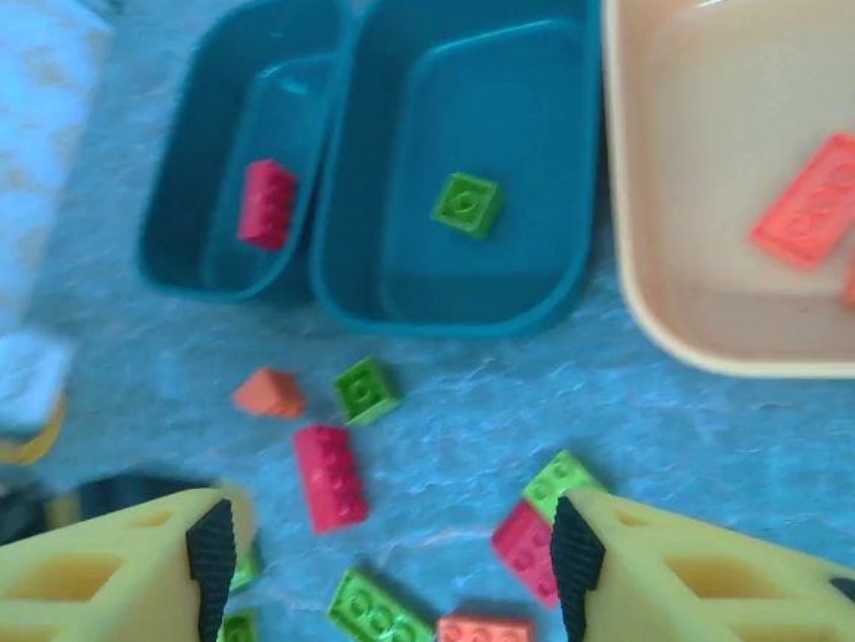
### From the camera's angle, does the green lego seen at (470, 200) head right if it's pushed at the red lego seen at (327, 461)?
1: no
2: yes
1

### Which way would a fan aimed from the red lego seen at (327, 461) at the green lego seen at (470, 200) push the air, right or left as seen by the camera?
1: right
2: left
1

